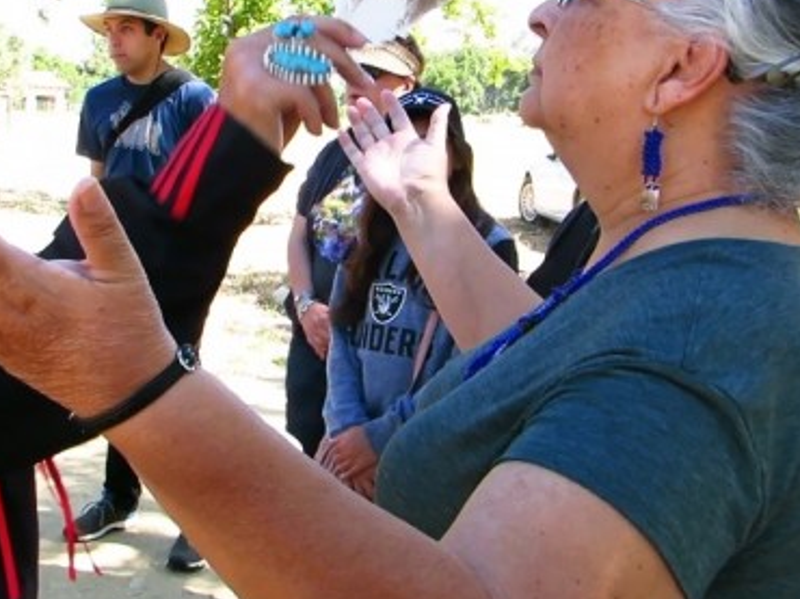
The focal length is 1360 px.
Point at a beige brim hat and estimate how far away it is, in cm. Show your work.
Position in the image: (143, 11)
Edges: (109, 1), (189, 33)
Apparent size = sqrt((189 - 109)**2 + (33 - 1)**2) = 86 px
True size ~ 23.9 cm
Depth = focal length * true size / apparent size = 1360 * 23.9 / 86 = 378.0 cm
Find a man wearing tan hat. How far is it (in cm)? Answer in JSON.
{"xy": [141, 152], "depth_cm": 356.4}
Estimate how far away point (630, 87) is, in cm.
134.8
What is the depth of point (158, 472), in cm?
97.1
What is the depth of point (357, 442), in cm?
232.1
